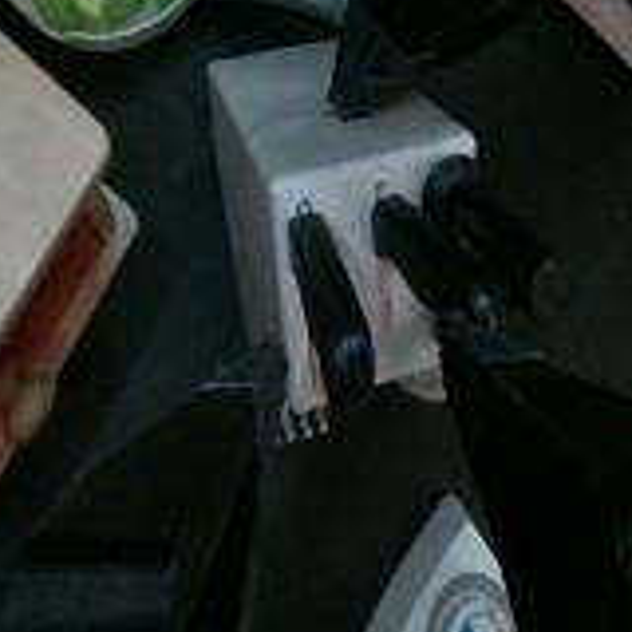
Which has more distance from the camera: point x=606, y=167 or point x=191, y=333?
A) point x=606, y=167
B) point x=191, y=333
A)

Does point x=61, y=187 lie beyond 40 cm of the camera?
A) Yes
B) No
B)

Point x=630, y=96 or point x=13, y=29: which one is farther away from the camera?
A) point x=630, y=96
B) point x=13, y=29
A)

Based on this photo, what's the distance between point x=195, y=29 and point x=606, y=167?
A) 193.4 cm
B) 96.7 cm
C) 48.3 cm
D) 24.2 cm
D)

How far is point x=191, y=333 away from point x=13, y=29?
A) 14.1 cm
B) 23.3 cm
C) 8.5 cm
A)

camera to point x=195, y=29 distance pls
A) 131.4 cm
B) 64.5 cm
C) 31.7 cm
C)

